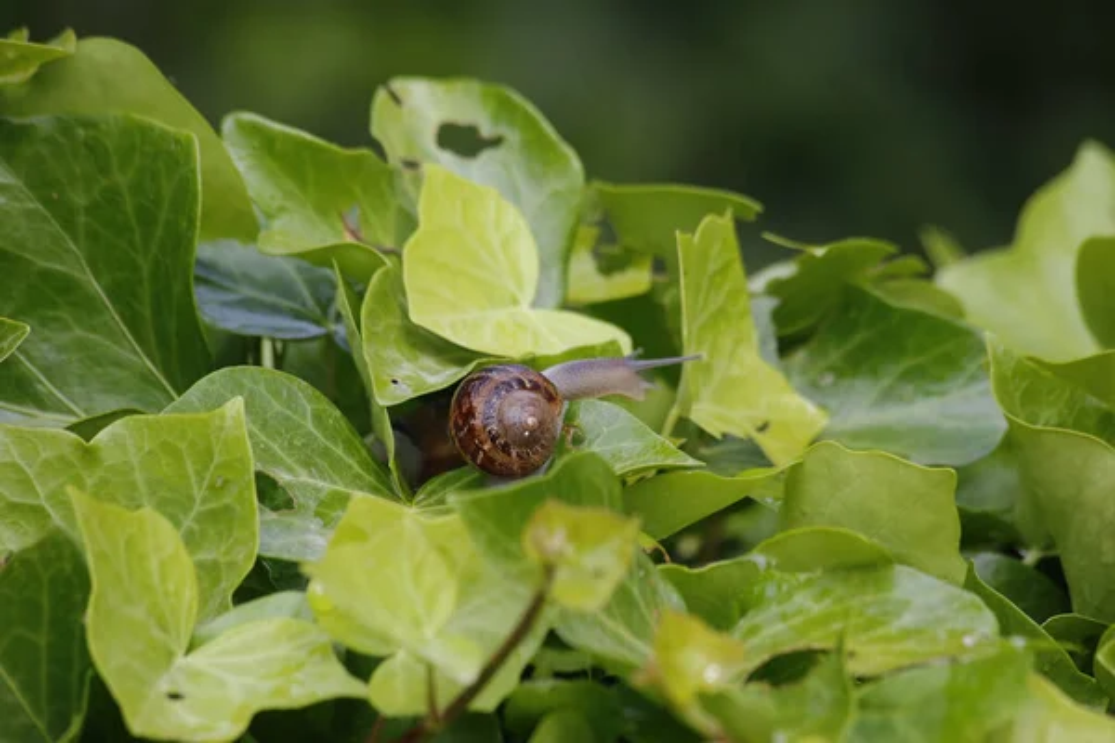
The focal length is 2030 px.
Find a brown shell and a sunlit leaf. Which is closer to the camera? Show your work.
Brown shell: at (506, 420), depth ≈ 45.6 cm
Sunlit leaf: at (733, 353), depth ≈ 52.9 cm
Comparison: 45.6 < 52.9
Closer: brown shell
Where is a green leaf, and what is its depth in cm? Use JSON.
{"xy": [863, 617], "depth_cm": 43.2}
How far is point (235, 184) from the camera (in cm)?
54.5
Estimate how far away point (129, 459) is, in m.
0.443
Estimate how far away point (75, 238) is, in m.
0.505
